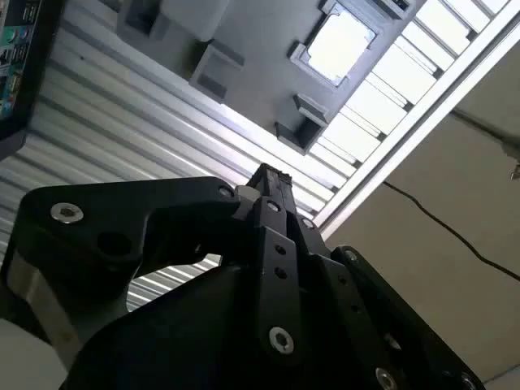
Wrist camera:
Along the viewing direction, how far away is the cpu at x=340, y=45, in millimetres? 281 mm.
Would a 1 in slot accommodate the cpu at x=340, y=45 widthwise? No.
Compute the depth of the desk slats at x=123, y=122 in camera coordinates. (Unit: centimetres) 33.6 cm.
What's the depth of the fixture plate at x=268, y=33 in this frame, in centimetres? 28.9 cm.
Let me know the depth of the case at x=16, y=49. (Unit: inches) 10.4 in.
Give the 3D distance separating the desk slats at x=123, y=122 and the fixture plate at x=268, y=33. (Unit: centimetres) 17.3 cm.
